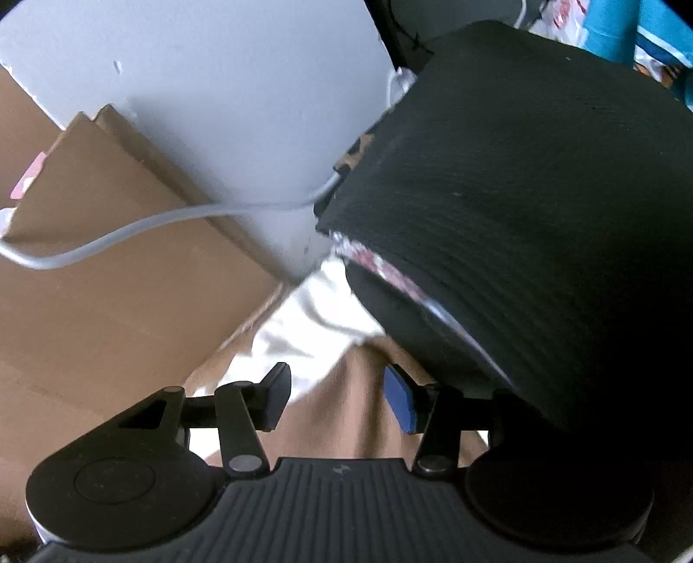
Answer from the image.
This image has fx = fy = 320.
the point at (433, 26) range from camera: 33.8 centimetres
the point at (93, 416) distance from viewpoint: 21.5 centimetres
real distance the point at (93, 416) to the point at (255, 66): 30.8 centimetres
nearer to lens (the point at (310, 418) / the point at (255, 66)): The point at (255, 66)
